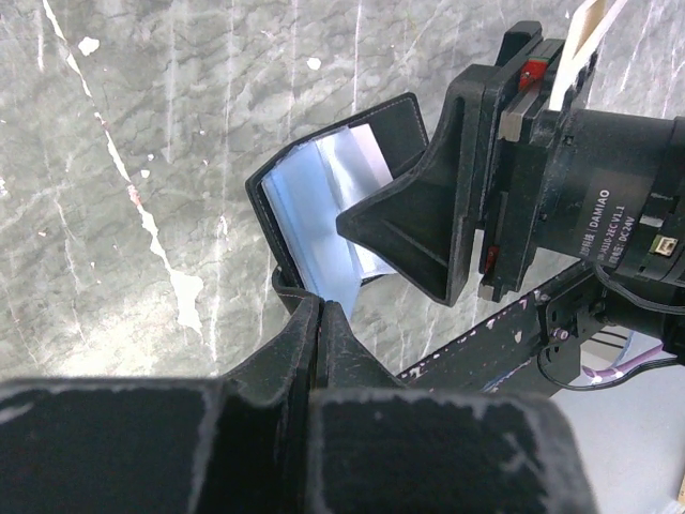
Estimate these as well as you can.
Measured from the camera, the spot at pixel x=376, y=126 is 0.25 meters away.
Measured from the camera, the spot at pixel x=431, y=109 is 0.28 meters away.
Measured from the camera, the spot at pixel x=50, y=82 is 0.19 meters away.
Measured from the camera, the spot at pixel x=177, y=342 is 0.24 meters away.
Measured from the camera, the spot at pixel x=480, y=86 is 0.13 meters away.
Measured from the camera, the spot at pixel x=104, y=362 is 0.22 meters away.
